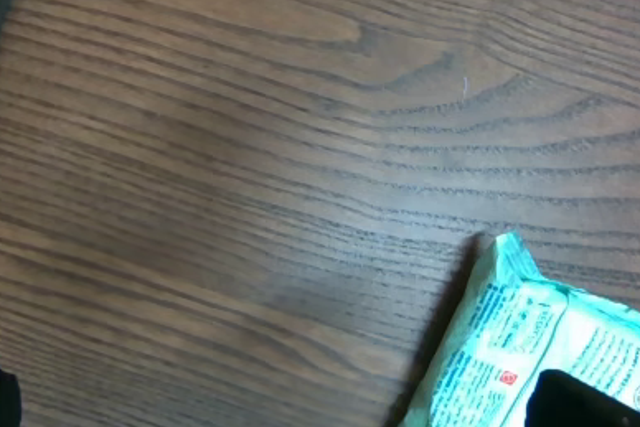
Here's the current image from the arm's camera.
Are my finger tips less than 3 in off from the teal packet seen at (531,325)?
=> Nope
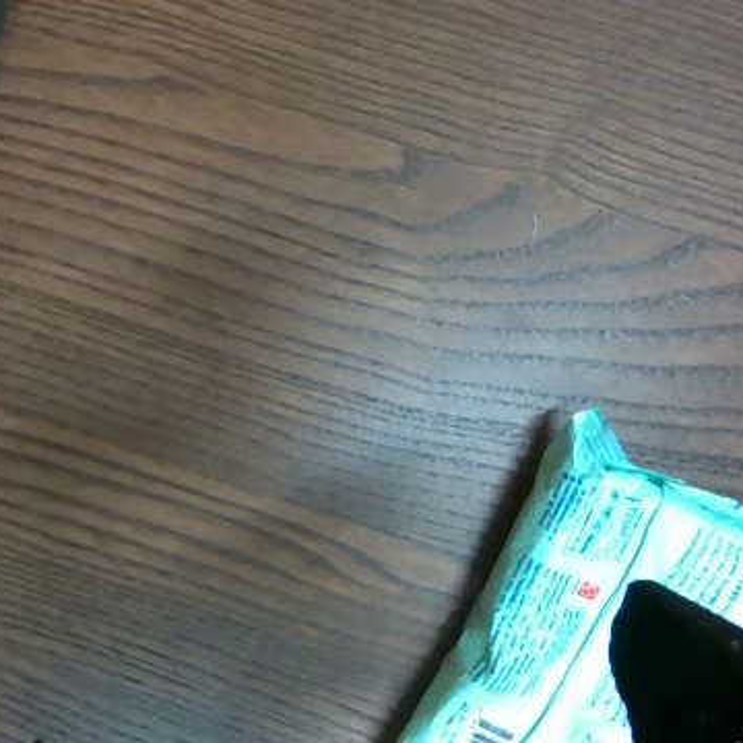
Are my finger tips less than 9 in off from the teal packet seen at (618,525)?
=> Yep
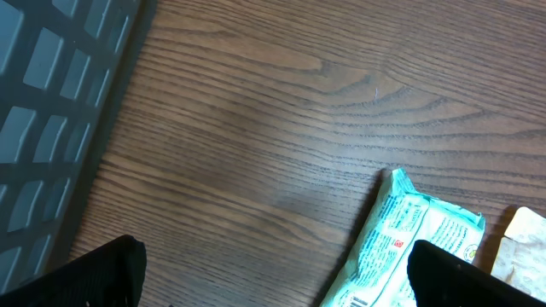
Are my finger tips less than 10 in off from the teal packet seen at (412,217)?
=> Yep
